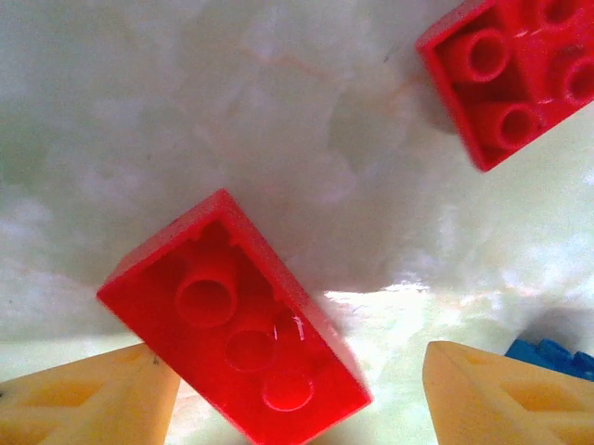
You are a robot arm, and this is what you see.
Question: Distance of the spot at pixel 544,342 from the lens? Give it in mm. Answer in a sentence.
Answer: The distance between the camera and the spot at pixel 544,342 comes out to 120 millimeters.

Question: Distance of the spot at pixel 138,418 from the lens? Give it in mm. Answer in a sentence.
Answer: The distance between the camera and the spot at pixel 138,418 comes out to 73 millimeters.

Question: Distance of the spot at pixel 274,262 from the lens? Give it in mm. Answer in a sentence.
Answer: The distance between the camera and the spot at pixel 274,262 comes out to 88 millimeters.

